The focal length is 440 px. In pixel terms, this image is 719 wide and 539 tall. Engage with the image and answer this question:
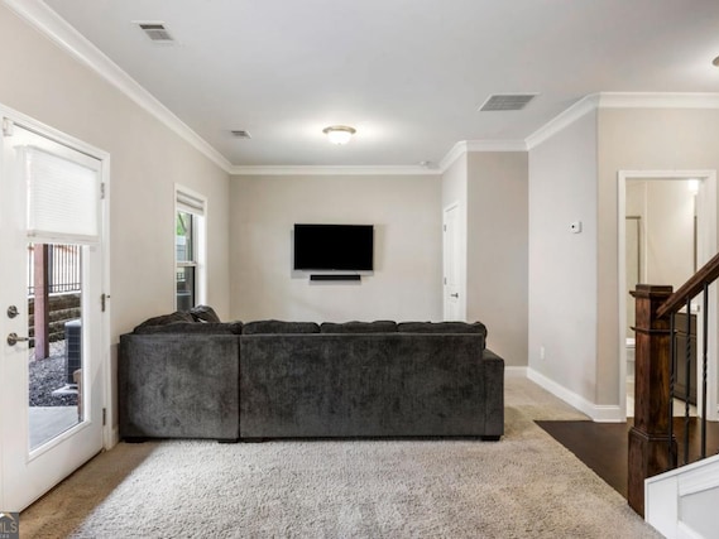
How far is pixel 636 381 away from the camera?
237 cm

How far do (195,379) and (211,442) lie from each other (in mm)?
502

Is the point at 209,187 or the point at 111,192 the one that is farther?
the point at 209,187

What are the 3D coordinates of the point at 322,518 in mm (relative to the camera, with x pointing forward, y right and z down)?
(2264, -193, 1298)

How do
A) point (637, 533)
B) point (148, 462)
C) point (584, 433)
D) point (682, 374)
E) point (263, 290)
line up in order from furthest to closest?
point (263, 290) → point (682, 374) → point (584, 433) → point (148, 462) → point (637, 533)

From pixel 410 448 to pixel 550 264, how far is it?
260cm

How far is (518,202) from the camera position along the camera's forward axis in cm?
522

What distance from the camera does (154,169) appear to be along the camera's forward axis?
381 cm

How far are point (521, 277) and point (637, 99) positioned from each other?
2.18 m

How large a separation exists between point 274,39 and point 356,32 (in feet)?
1.69

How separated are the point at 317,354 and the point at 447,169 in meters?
3.94

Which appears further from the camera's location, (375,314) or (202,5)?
(375,314)

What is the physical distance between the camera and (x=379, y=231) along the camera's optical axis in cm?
652

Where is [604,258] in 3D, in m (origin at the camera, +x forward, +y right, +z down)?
(3.75, 2.06, -0.10)

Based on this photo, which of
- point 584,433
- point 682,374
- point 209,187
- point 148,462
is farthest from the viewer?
point 209,187

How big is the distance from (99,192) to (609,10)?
3329 mm

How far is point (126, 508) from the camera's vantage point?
7.62 feet

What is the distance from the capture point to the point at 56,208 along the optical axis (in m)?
2.49

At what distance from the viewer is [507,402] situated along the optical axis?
424cm

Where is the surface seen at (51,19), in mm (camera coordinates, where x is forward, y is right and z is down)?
(2358, -1719, -1395)

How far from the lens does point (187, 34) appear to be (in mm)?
2604

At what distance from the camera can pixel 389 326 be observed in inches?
131

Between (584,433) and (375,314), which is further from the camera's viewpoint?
(375,314)
